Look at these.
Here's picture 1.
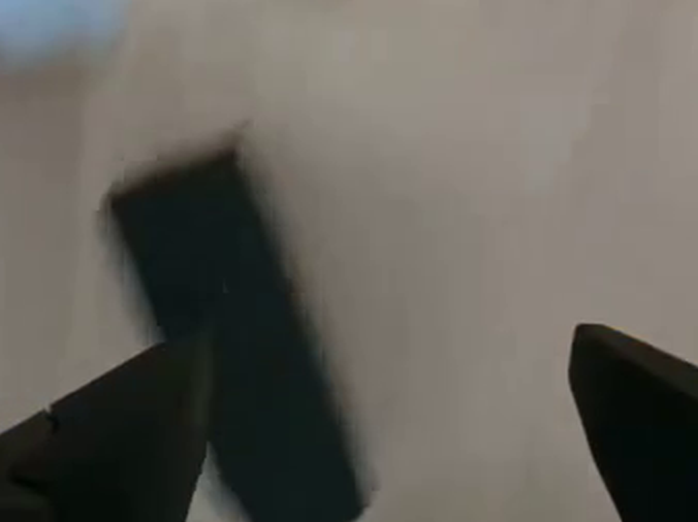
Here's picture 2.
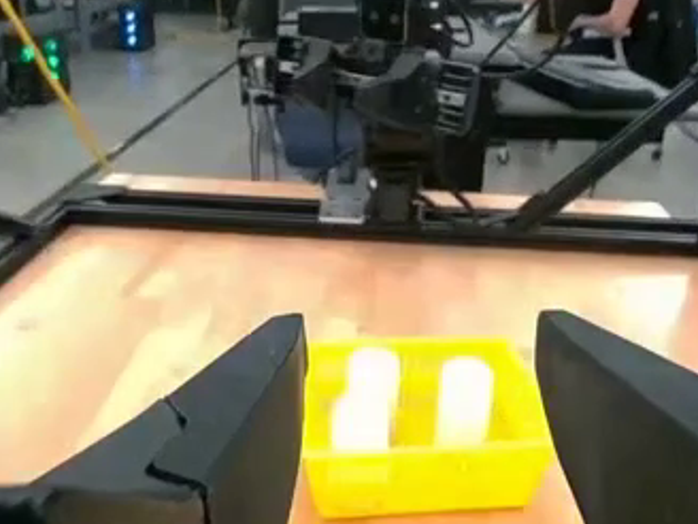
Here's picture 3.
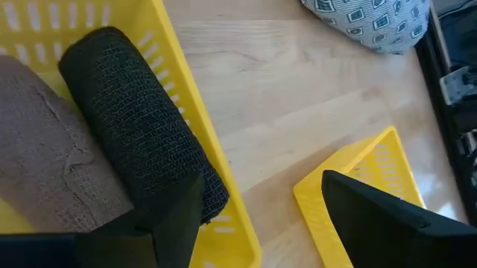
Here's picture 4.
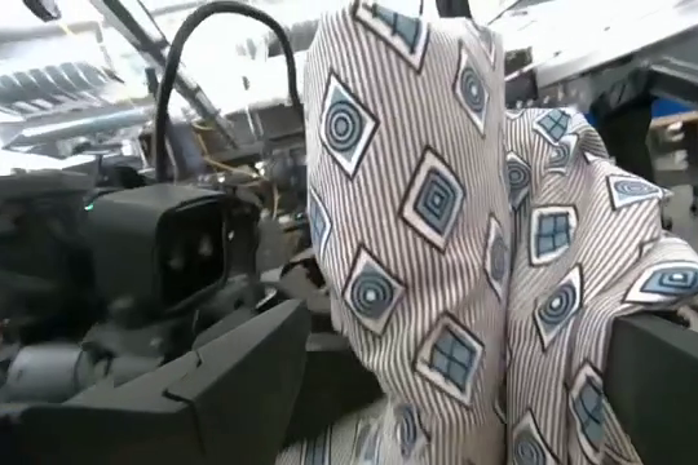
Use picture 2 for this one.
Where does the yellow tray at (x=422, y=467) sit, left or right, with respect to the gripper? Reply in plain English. To center on the yellow tray at (x=422, y=467), the arm must translate right.
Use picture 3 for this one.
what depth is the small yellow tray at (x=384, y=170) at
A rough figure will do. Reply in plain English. Measured from the camera, the small yellow tray at (x=384, y=170) is 25 cm away.
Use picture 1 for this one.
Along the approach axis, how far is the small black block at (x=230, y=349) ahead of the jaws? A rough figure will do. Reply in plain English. Along the gripper's pointing direction, the small black block at (x=230, y=349) lies ahead of the fingertips by 7 cm.
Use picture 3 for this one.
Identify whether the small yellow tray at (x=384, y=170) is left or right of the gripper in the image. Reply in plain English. To reach the small yellow tray at (x=384, y=170), the hand has to go right.
